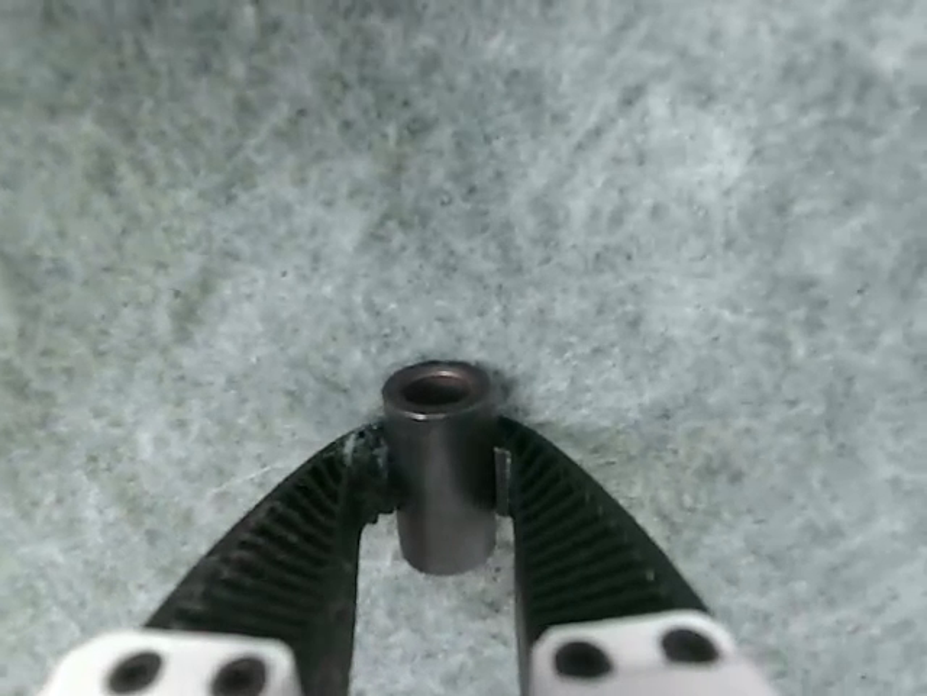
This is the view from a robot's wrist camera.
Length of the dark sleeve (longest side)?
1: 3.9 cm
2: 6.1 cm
1
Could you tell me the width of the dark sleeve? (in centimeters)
1.7 cm
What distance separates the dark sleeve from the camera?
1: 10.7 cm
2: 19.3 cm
1
